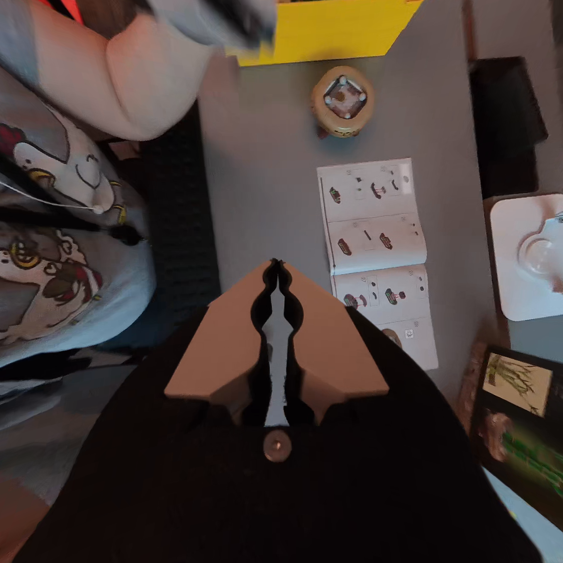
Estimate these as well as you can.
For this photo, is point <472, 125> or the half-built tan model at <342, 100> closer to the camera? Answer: The half-built tan model at <342, 100>
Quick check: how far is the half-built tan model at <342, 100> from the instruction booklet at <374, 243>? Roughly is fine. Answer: 236 mm
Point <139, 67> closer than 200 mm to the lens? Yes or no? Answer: No
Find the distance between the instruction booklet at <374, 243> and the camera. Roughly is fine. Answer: 417 mm
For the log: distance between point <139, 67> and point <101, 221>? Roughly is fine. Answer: 205 mm
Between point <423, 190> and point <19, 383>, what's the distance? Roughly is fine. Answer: 851 mm
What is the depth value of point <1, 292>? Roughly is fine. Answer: 237 mm
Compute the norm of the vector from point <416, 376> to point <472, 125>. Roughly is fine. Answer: 581 mm
